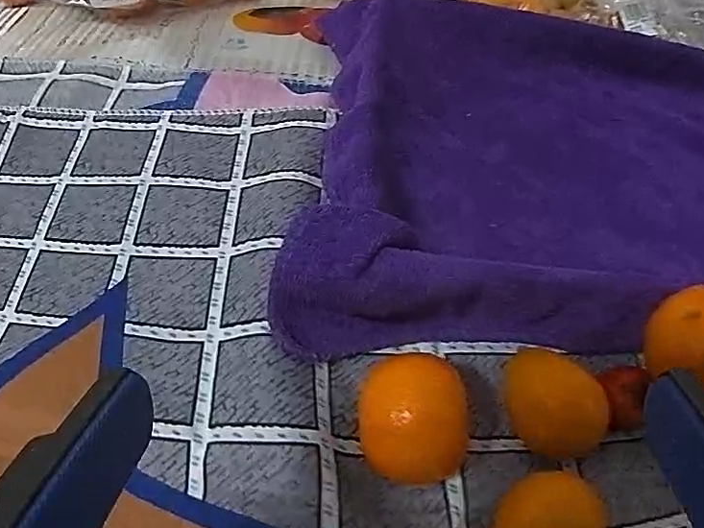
Suppose a drawer is sized exactly for the purple towel near <530, 176>. Could the large orange near <412, 406> go in it?
1) yes
2) no
1
Does the purple towel near <530, 176> need a smaller clear spot on the shelf than the large orange near <412, 406> before the robot sets it down?
1) no
2) yes
1
